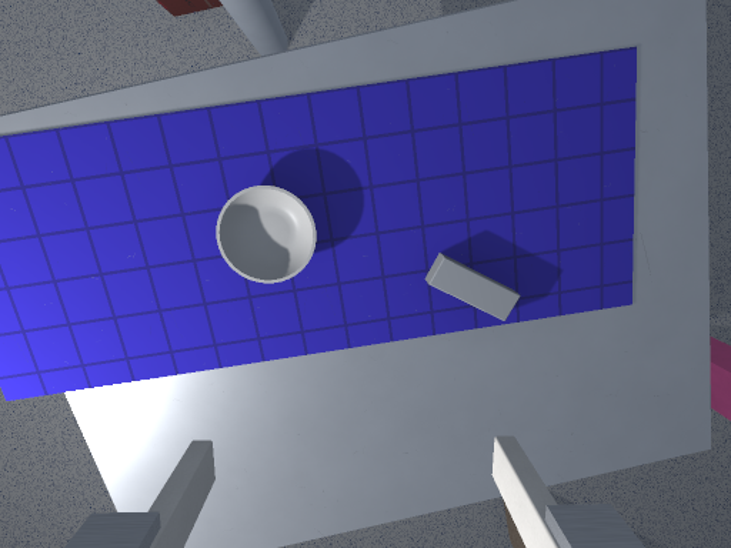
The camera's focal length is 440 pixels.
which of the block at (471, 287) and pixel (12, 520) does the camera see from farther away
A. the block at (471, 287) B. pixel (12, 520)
B
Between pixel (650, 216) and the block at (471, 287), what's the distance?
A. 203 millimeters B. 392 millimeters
A
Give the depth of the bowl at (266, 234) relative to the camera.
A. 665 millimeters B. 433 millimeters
B
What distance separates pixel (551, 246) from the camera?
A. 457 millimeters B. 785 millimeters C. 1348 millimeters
A
